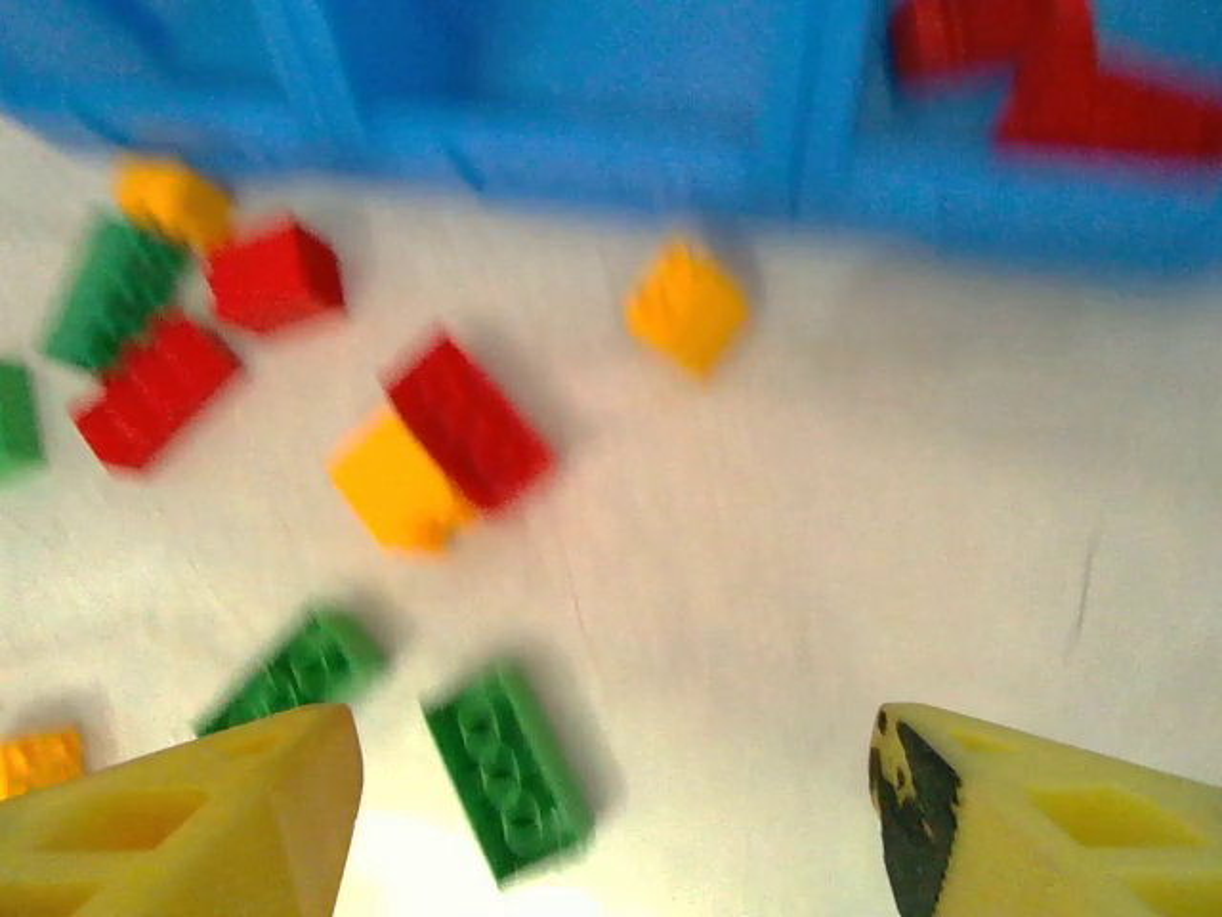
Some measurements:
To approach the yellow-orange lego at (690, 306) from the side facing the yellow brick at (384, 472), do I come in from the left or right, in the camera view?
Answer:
left
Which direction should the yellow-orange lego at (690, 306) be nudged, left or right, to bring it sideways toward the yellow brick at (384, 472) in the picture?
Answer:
left
